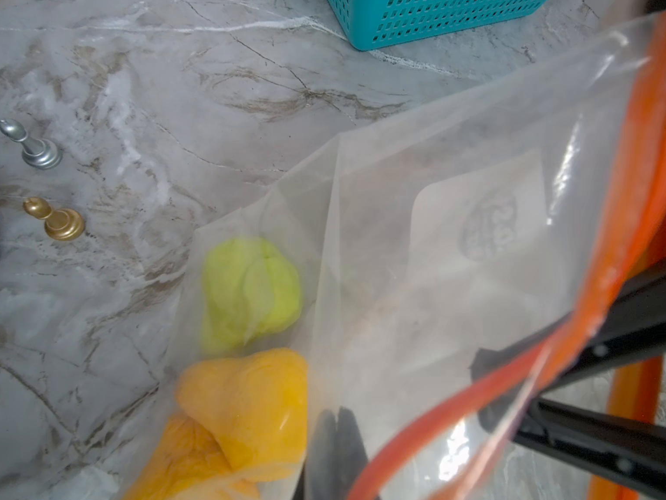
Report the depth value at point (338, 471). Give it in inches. 2.8 in
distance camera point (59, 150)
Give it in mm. 256 mm
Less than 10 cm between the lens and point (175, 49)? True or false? False
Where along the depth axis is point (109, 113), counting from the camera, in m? 0.276 m
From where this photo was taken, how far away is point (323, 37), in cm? 34.4 cm
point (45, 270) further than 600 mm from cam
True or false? False
